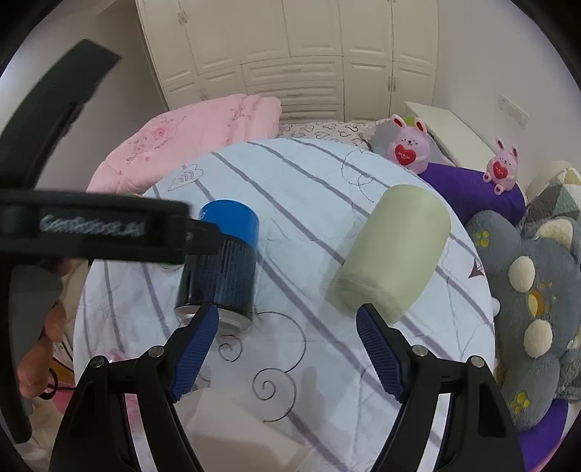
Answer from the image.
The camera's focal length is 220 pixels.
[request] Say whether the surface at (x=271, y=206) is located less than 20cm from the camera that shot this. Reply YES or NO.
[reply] NO
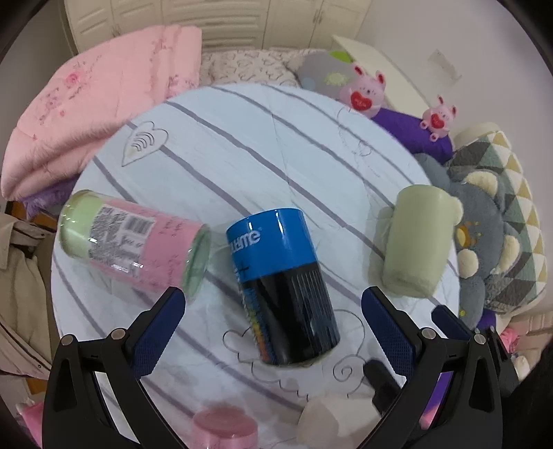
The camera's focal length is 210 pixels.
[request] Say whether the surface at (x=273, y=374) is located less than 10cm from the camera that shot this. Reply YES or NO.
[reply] NO
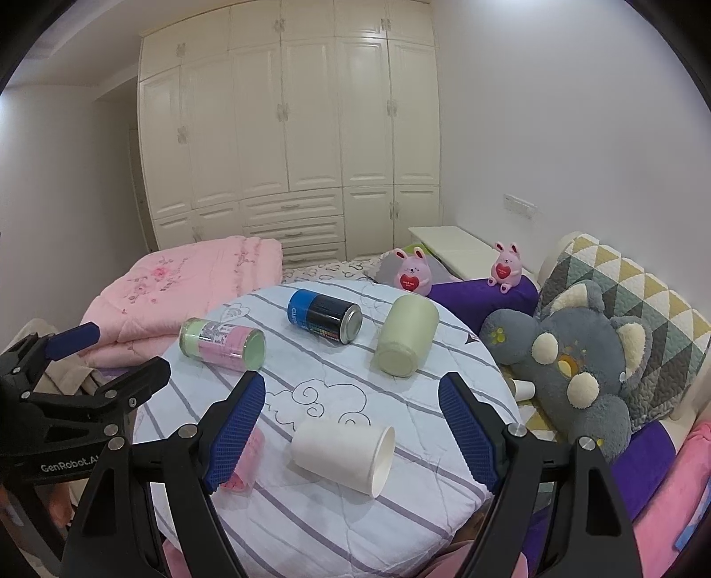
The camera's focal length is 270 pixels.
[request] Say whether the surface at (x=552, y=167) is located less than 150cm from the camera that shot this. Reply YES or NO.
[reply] YES
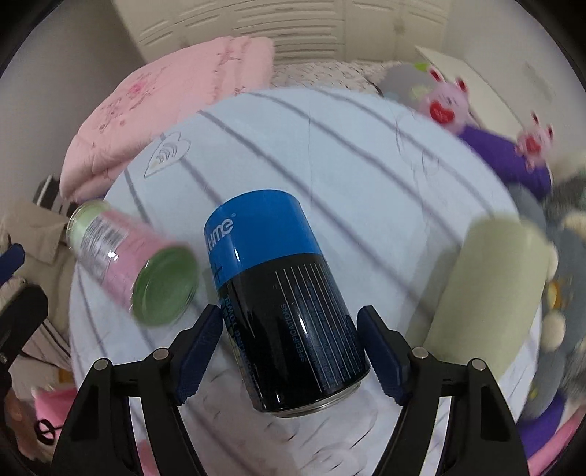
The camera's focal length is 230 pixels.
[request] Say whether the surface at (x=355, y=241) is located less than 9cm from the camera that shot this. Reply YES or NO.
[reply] NO
